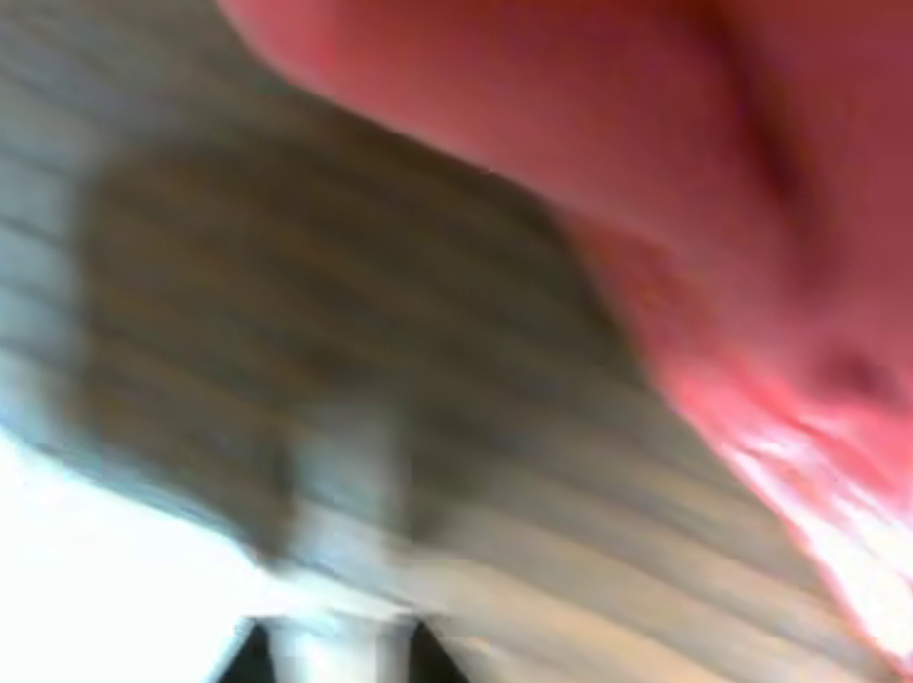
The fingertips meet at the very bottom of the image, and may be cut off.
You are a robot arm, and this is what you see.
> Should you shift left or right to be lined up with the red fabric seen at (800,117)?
Right.
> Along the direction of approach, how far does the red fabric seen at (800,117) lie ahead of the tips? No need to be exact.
1 cm.
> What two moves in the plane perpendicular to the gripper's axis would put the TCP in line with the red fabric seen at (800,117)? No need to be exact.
Right: 5 cm / up: 6 cm.
